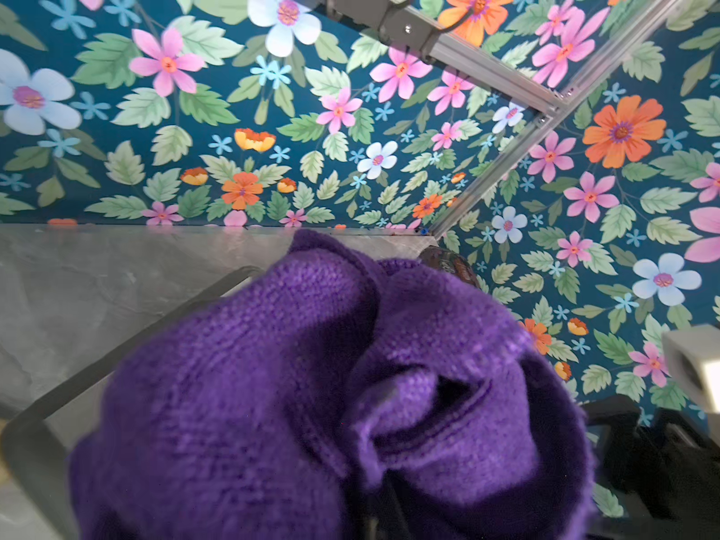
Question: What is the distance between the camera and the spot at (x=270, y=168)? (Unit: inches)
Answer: about 20.4in

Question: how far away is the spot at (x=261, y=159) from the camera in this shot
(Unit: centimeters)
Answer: about 49.7cm

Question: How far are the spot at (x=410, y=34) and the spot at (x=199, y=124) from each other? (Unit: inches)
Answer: about 11.9in

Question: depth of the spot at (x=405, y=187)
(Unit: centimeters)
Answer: about 70.6cm

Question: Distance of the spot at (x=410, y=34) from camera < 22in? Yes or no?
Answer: yes

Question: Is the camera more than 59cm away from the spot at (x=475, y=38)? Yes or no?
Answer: no

